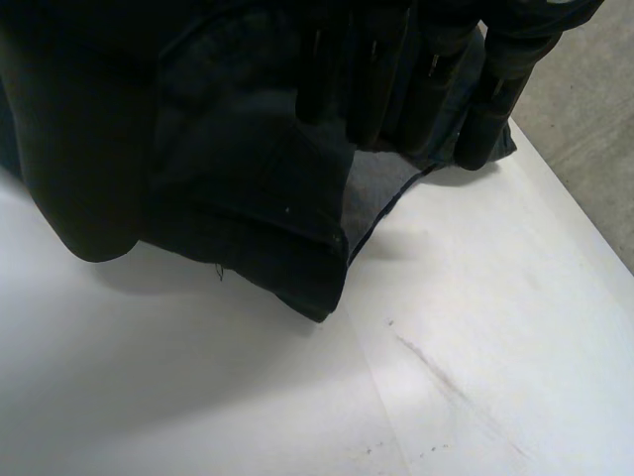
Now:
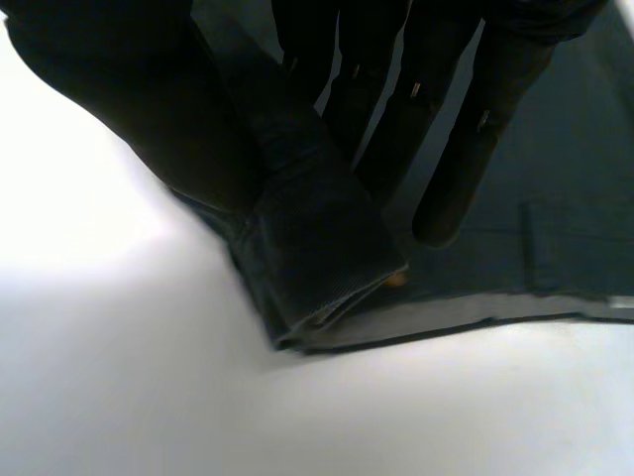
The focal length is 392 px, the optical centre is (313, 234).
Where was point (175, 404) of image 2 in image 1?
out of view
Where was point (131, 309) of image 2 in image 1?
out of view
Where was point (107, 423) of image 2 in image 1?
out of view
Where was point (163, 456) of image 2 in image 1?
out of view
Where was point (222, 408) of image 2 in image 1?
out of view
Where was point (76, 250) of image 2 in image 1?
out of view
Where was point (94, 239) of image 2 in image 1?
out of view
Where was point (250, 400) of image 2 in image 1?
out of view
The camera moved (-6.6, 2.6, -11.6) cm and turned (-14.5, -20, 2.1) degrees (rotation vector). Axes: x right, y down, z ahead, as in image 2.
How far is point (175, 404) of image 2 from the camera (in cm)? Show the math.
In image 1: out of view, so can't triangulate
Depth by eye ≈ 23.7 cm
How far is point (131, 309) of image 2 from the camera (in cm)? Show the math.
In image 1: out of view, so can't triangulate
Depth by eye ≈ 24.8 cm
